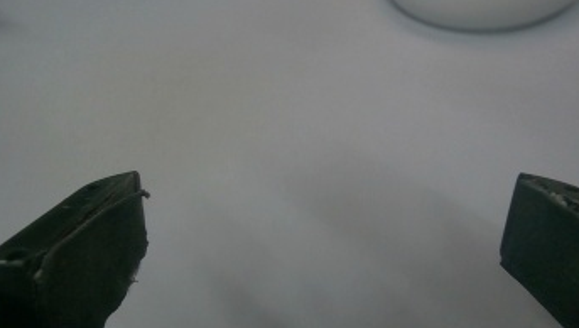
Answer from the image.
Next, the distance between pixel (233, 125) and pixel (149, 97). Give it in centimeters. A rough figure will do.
I'd say 6cm.
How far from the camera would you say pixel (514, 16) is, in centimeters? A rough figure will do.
Close to 19cm.
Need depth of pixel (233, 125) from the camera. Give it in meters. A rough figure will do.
The depth is 0.19m.
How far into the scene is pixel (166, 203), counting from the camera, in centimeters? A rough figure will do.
Approximately 17cm.
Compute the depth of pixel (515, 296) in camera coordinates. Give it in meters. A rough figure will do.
Somewhere near 0.12m.
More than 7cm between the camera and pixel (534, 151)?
yes
